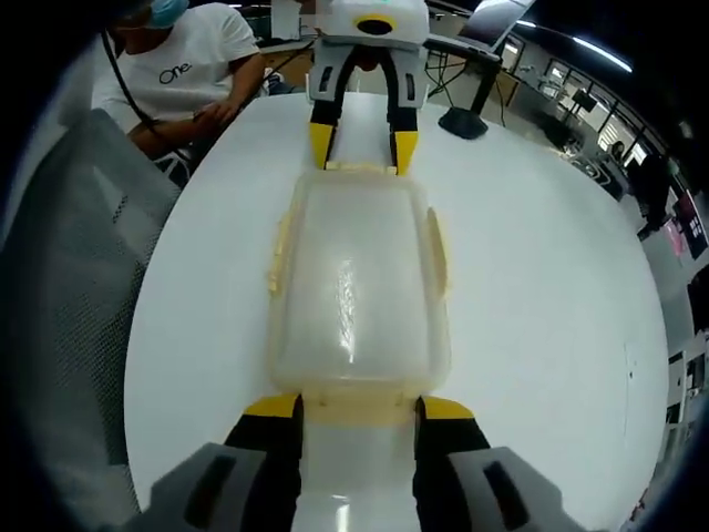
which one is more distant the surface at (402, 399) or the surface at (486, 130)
the surface at (486, 130)
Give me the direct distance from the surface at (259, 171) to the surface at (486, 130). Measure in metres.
0.349 m
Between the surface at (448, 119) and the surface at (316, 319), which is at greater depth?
the surface at (448, 119)
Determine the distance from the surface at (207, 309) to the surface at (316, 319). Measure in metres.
0.080 m
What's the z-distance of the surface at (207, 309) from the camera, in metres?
0.140 m
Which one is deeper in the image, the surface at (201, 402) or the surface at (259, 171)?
the surface at (259, 171)
